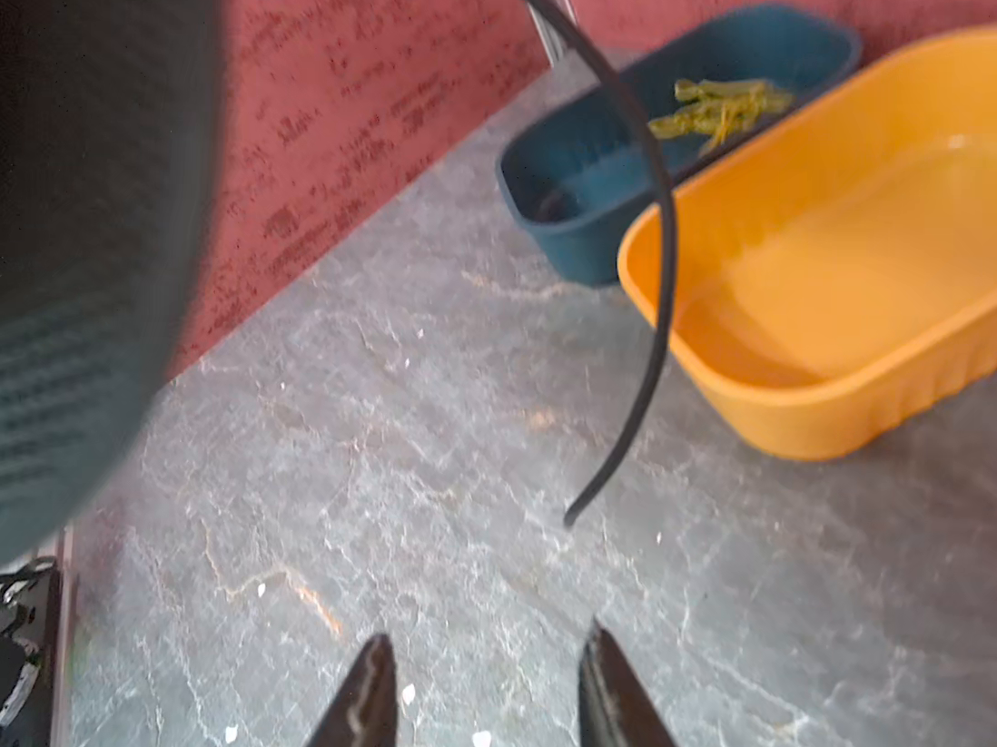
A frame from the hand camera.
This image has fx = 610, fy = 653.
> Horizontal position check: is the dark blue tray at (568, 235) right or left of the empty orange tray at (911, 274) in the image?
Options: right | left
left
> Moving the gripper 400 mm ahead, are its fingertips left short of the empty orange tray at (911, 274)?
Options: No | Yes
No
